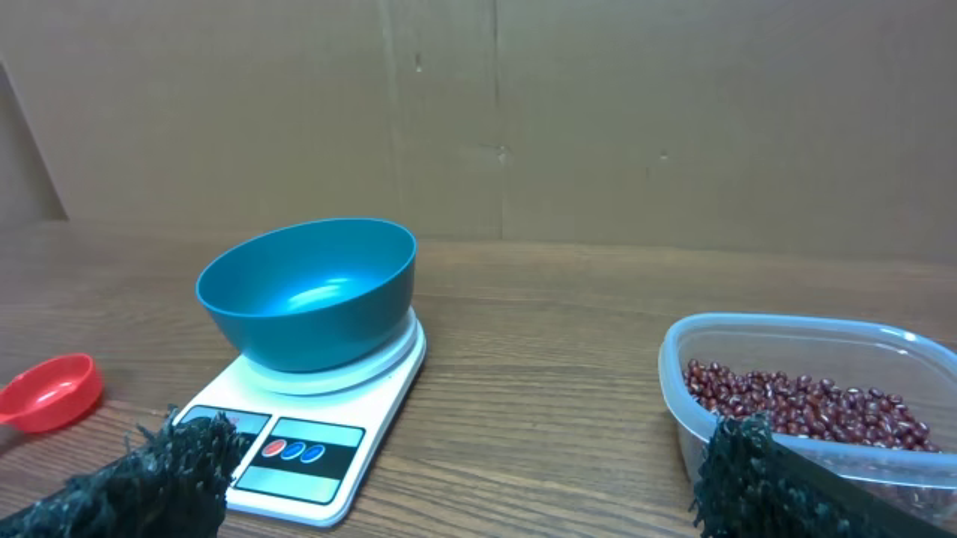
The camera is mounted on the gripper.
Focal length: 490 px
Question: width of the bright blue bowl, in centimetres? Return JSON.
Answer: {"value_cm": 13.8}

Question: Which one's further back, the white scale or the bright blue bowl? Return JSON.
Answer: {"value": "bright blue bowl"}

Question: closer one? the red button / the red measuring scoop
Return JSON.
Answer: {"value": "red button"}

